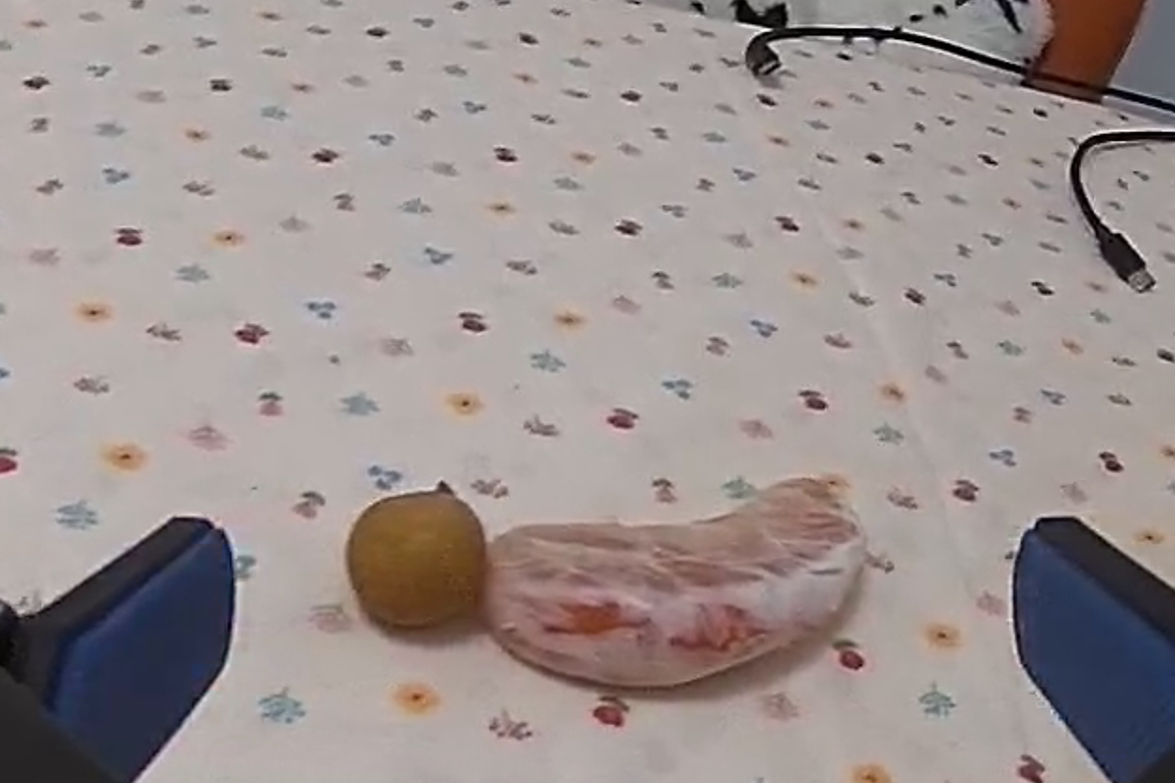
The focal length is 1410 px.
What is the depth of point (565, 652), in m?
0.246
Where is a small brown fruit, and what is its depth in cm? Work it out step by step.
Location: (415, 554)
Edge pixels: (345, 561), (486, 561)
Span in the image = 486 - 345 = 141 px
Physical span ≈ 2.6 cm
Distance from the camera = focal length × physical span / span in the image = 1410 × 2.6 / 141 = 26.0 cm
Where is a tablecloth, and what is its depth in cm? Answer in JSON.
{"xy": [194, 230], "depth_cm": 33.7}
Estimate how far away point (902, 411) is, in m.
0.357
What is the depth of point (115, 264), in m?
0.316
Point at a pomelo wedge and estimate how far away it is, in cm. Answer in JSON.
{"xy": [678, 601], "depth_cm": 24.8}
